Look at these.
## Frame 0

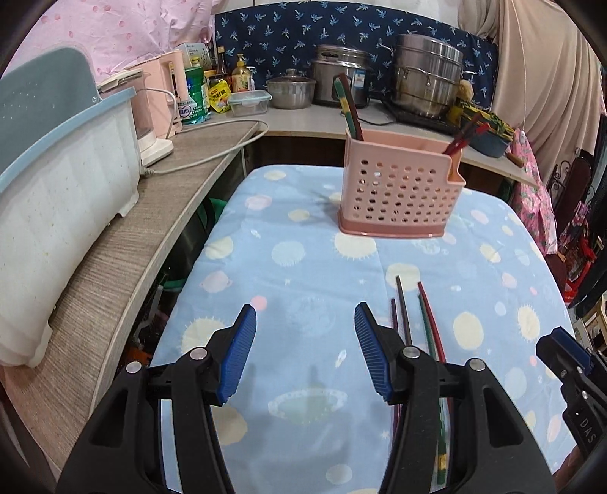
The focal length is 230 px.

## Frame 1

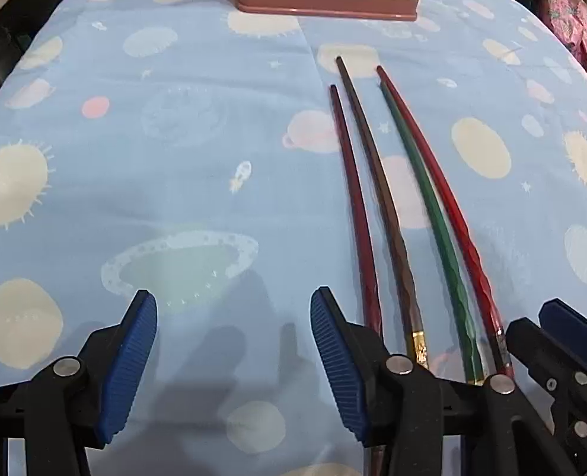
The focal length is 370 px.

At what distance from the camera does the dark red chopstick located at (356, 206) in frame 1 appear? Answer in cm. About 19.0 cm.
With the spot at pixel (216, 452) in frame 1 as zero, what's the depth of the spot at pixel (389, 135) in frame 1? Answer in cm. By about 9.1 cm.
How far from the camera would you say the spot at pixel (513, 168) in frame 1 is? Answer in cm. About 22.5 cm.
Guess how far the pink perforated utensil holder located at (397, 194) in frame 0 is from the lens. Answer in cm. Its depth is about 29.1 cm.
